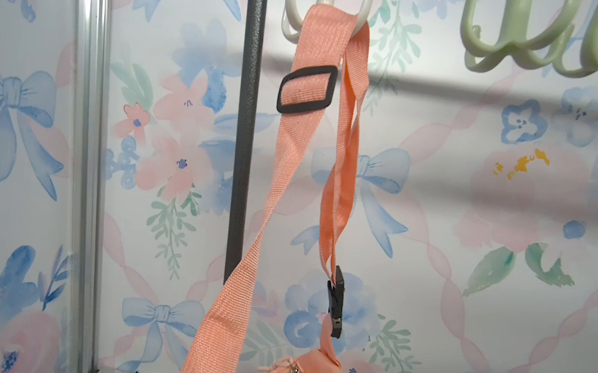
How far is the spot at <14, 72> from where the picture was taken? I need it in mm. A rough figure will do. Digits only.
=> 325
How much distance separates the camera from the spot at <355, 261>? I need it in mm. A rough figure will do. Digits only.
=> 512
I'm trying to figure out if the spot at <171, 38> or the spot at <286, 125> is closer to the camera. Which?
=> spot at <286, 125>
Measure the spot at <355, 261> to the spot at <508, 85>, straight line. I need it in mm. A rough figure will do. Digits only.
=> 307
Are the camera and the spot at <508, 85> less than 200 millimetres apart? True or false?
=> false
